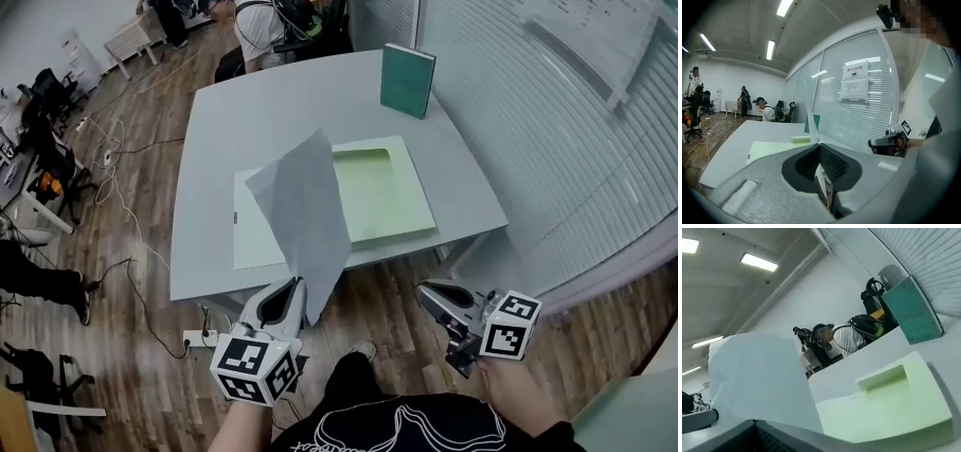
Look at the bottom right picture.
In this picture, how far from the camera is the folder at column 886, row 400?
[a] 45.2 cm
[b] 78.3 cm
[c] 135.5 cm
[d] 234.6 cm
[a]
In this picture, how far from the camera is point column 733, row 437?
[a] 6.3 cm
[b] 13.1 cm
[a]
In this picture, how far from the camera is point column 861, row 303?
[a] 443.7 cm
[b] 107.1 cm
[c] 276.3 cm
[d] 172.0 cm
[a]
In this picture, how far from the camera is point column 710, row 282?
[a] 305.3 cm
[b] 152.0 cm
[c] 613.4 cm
[a]
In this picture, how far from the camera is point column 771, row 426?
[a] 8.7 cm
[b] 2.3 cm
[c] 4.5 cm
[a]
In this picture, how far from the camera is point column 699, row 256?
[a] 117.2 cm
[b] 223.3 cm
[b]
